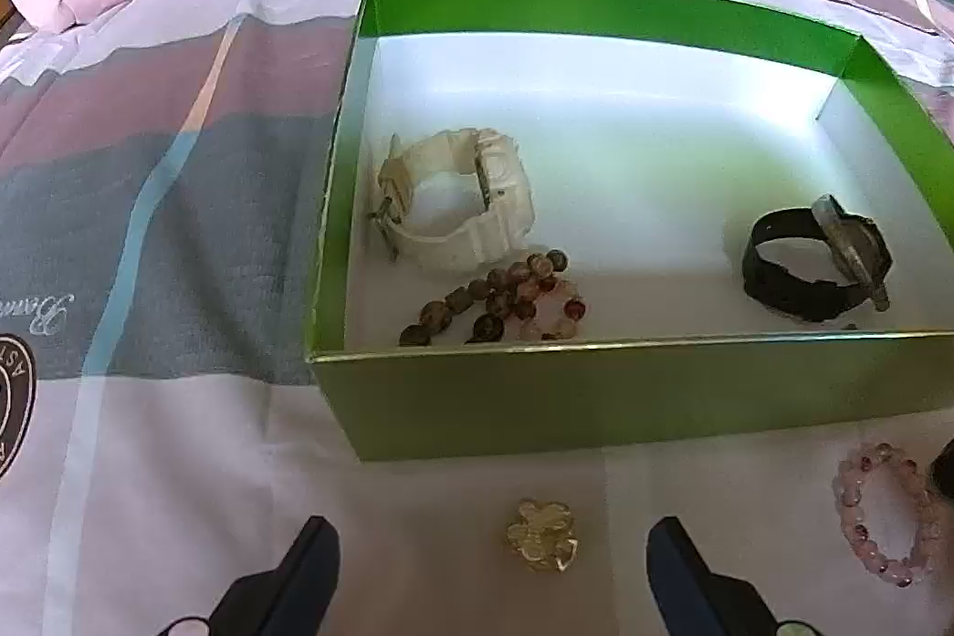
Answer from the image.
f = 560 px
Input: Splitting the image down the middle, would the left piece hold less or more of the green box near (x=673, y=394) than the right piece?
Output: less
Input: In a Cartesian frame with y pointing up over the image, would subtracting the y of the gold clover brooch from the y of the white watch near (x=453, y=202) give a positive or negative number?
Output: positive
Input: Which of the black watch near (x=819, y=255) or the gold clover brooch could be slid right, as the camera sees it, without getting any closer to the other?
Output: the black watch
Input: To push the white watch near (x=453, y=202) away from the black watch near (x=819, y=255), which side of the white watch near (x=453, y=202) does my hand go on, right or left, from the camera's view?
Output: right
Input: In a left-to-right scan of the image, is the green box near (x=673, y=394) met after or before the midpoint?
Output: after
